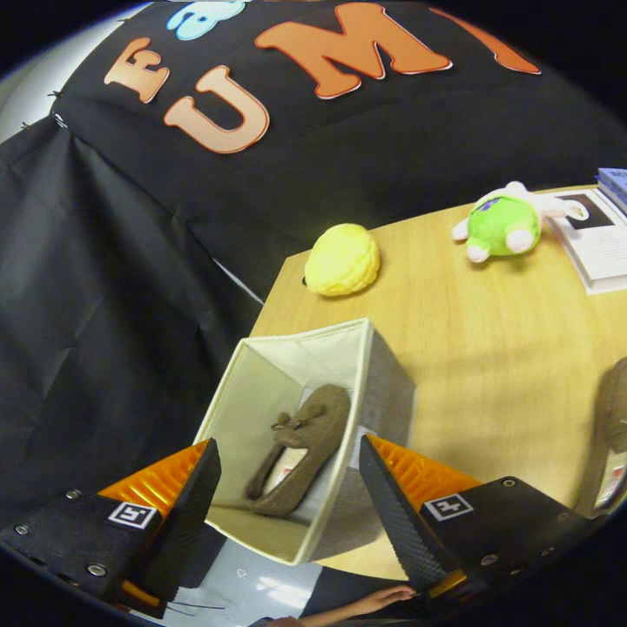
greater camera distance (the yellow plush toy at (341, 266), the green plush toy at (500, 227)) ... The yellow plush toy
